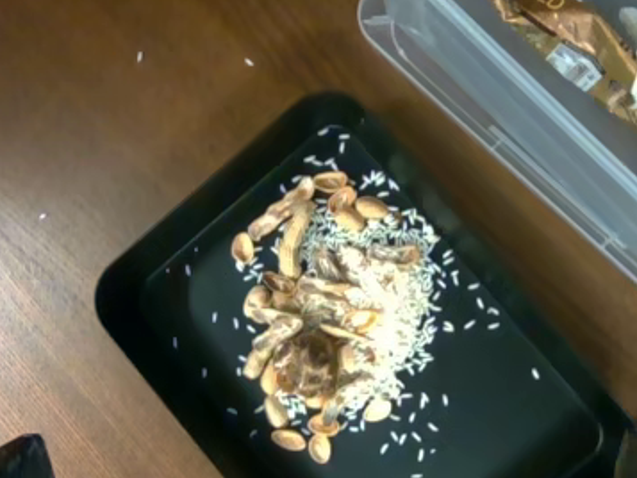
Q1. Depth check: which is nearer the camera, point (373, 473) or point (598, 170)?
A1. Comparing point (373, 473) and point (598, 170), the smaller distance from the camera belongs to point (598, 170).

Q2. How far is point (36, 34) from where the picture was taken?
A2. From the viewpoint of this photo, point (36, 34) is 15.0 in away.

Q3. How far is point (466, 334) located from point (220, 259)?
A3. The distance of point (466, 334) from point (220, 259) is about 6.1 in.

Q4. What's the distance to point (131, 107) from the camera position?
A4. Looking through the camera, point (131, 107) is about 14.6 in away.

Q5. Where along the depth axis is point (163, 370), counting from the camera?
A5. Point (163, 370) sits 14.1 in from the camera.

